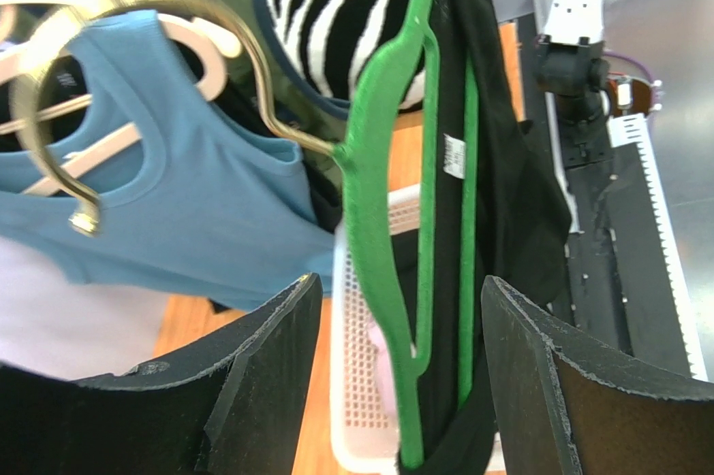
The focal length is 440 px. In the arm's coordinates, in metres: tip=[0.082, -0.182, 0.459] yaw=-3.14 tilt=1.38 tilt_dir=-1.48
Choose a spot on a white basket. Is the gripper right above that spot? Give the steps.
White basket: at (362, 426)
Spot straight below the gripper: (470, 345)
Offset right in the image: about -0.223 m
Offset up in the image: about -0.011 m
Image right, in the arm's axes = (cos(yaw), sin(yaw)) = (cos(-3.14), sin(-3.14)) = (-1.000, -0.002)
Image up, in the arm's axes = (-sin(yaw), cos(yaw)) = (0.002, -1.000)
Move = offset right * image right + offset up * image up = -0.223 * (-1.000, -0.002) + (-0.011) * (0.002, -1.000) = (0.223, 0.011) m
Goal = tip + move = (0.082, -0.182) + (0.223, 0.011) = (0.305, -0.171) m
Length of the move = sqrt(0.223^2 + 0.011^2) = 0.223 m
Lined up (within 0.02 m)? 0.223 >= 0.02, so no
